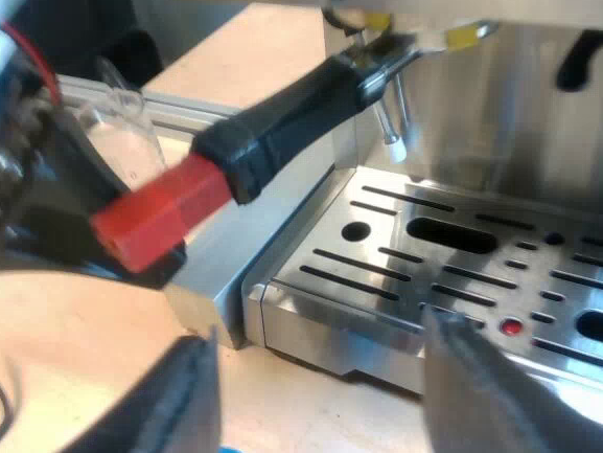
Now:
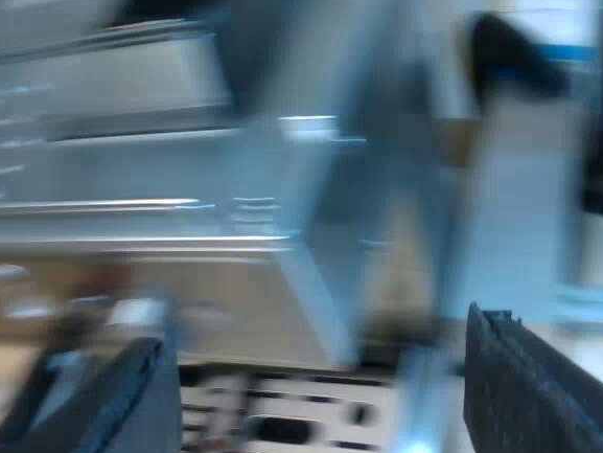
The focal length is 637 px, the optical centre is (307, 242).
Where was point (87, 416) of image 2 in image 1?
on the gripper
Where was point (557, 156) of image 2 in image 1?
out of view
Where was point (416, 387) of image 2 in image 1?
out of view
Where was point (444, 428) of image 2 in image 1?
out of view
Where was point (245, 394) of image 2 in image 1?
[557, 271]
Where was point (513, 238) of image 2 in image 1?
out of view
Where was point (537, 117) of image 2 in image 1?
out of view
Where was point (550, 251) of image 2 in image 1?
out of view
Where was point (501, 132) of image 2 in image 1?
out of view
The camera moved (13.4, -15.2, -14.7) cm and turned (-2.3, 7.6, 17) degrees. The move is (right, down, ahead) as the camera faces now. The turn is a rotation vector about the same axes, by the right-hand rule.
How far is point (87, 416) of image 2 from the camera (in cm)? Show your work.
In image 1: it moves with the camera, so can't triangulate
Estimated depth ≈ 8.2 cm
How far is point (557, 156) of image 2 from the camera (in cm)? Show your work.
In image 1: out of view, so can't triangulate
Estimated depth ≈ 52.7 cm
